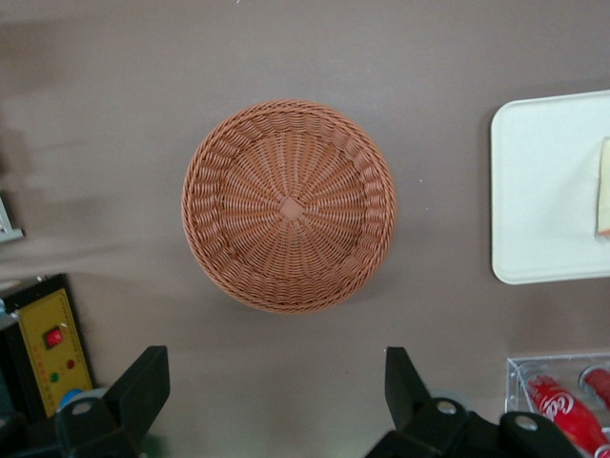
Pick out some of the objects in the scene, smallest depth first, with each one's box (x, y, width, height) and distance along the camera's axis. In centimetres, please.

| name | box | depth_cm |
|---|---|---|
| red soda bottle | [524, 371, 86, 87] | 46.7 |
| white tray | [491, 91, 119, 193] | 52.3 |
| black and yellow device | [0, 275, 92, 148] | 52.6 |
| brown wicker basket | [182, 100, 214, 214] | 54.9 |
| clear plastic bin | [505, 353, 105, 81] | 58.3 |

